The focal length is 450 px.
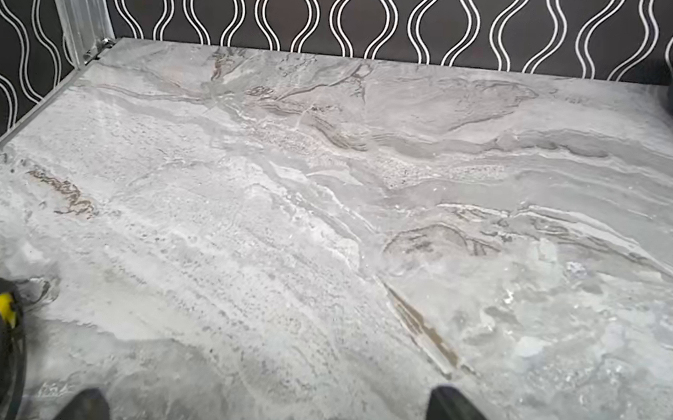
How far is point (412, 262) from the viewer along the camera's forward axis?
0.258 m

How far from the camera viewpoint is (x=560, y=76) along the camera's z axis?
0.451 meters

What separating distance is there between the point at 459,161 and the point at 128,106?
260mm

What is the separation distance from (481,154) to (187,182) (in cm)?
21.1

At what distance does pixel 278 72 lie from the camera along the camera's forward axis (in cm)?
40.6

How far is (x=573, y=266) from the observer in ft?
0.891

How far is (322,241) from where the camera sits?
26.2 centimetres

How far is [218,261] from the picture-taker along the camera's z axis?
0.790 feet

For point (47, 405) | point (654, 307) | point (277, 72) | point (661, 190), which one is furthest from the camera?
point (277, 72)

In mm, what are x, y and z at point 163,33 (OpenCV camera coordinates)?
(-200, -191, 477)

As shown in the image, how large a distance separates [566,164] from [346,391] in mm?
236

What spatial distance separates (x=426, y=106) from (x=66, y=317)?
0.304m

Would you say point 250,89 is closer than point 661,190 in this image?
No

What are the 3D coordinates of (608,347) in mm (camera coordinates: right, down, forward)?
(123, 58, 236)

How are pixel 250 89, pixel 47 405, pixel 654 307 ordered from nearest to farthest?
pixel 47 405, pixel 654 307, pixel 250 89

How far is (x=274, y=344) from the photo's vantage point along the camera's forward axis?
8.32 inches

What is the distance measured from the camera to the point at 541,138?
0.367 metres

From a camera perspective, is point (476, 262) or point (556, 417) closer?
point (556, 417)

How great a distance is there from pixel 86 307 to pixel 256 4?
1.169 ft

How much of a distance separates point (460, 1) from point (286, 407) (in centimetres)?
40.4

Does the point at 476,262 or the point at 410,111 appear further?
the point at 410,111

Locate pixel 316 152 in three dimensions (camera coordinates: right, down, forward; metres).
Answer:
(-0.016, -0.040, 0.322)

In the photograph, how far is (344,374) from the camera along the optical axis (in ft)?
0.678
